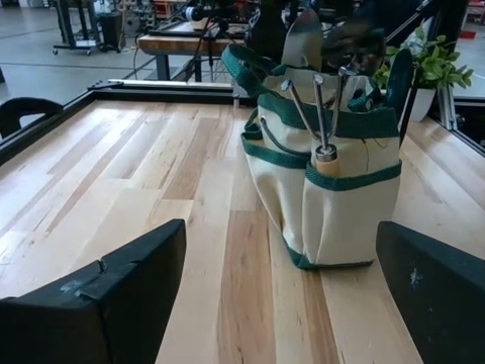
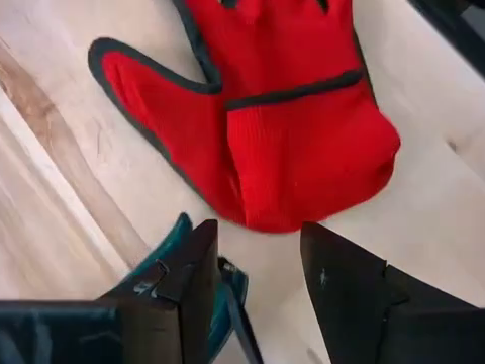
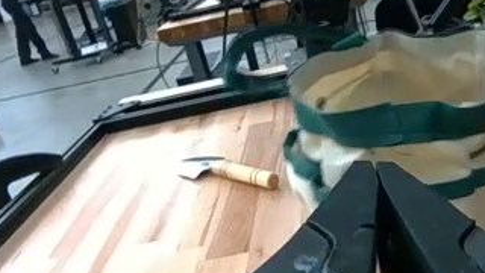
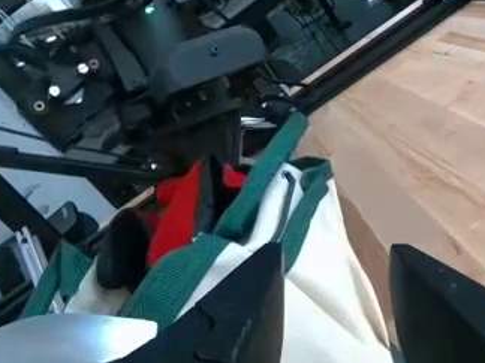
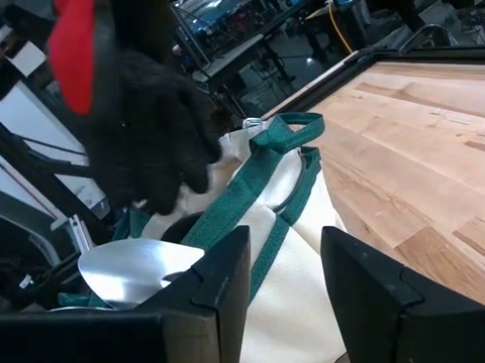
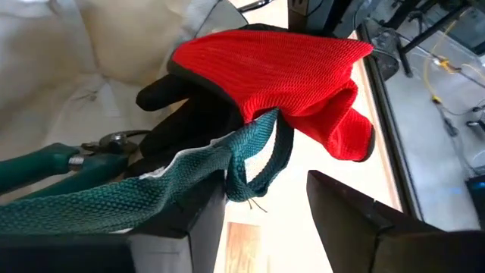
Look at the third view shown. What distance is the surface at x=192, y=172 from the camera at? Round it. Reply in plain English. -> The z-distance from the camera to the surface at x=192, y=172 is 63 cm.
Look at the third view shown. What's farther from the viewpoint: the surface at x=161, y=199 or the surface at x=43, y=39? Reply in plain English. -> Of the surface at x=161, y=199 and the surface at x=43, y=39, the camera is farther from the surface at x=43, y=39.
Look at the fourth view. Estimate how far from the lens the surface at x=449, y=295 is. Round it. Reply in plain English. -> The distance between the lens and the surface at x=449, y=295 is 7 cm.
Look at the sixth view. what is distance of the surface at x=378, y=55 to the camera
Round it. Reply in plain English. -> In camera coordinates, the surface at x=378, y=55 has a depth of 51 cm.
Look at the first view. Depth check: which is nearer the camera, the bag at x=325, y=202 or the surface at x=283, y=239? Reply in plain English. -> Of the surface at x=283, y=239 and the bag at x=325, y=202, the one nearer the lens is the bag at x=325, y=202.
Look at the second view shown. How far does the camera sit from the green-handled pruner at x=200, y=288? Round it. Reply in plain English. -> The z-distance from the camera to the green-handled pruner at x=200, y=288 is 7 cm.
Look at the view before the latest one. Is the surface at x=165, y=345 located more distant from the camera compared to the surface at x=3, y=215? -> No
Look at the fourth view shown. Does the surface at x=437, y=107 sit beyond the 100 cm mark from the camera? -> No
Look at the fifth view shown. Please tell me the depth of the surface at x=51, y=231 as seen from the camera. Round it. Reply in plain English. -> As far as I can tell, the surface at x=51, y=231 is 215 cm from the camera.
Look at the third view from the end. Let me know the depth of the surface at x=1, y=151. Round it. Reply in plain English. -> Looking through the camera, the surface at x=1, y=151 is about 72 cm away.
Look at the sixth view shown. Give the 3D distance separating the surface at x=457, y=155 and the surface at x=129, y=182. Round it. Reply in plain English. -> The surface at x=457, y=155 and the surface at x=129, y=182 sit about 338 cm from each other.
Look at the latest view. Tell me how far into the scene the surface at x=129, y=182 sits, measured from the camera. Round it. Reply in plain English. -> The estimated depth of the surface at x=129, y=182 from the camera is 8 cm.
